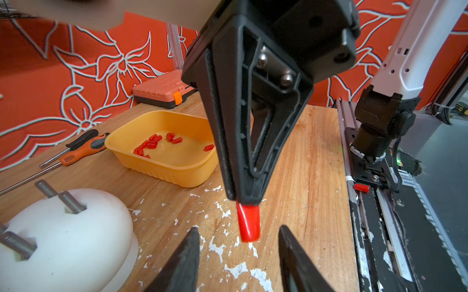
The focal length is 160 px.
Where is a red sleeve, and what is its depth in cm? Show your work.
Pixel: (249, 222)
Opposite edges: (238, 221), (260, 220)
Size in pixels = √((260 − 238)² + (221 − 220)²) = 22 px
Physical size ≈ 1.2 cm
Depth = focal length × physical size ÷ size in pixels = 160 × 1.2 ÷ 22 = 8.7 cm
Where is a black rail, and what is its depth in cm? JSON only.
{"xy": [405, 240], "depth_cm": 24.7}
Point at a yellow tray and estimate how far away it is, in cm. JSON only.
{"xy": [162, 172], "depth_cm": 31.0}
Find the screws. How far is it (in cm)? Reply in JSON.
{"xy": [68, 201], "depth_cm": 16.3}
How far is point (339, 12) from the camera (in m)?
0.073
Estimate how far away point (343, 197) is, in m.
0.303
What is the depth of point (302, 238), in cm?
25.0
